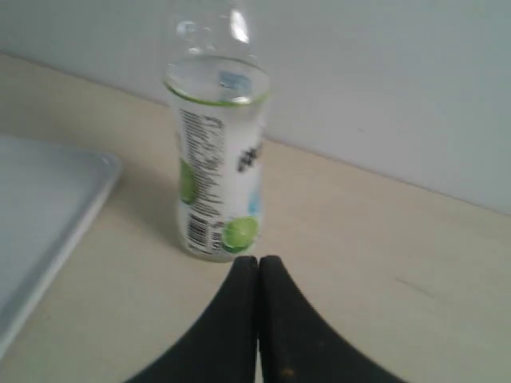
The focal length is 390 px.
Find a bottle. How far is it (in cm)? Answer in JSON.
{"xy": [217, 160], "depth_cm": 25.7}
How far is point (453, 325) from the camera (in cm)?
30.1
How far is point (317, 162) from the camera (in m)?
0.46
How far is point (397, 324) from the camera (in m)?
0.30
